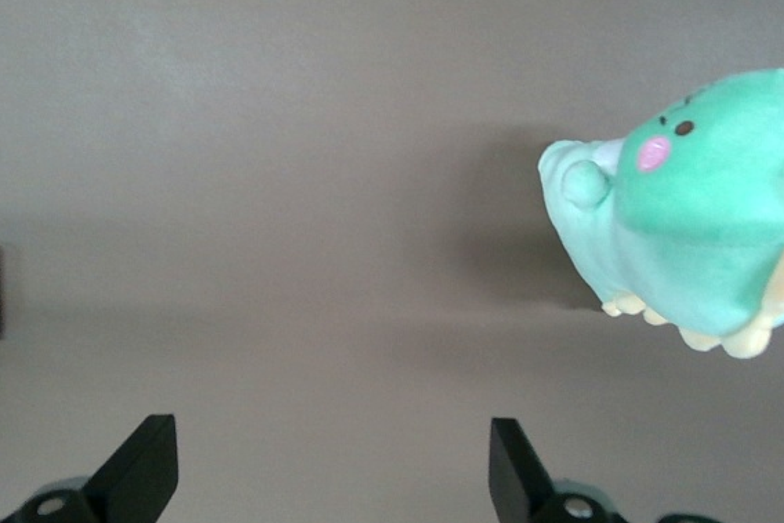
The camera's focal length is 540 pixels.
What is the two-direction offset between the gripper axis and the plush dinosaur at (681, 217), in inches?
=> right by 5.9 inches / up by 2.3 inches
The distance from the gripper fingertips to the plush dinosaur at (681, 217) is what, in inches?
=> roughly 7.1 inches
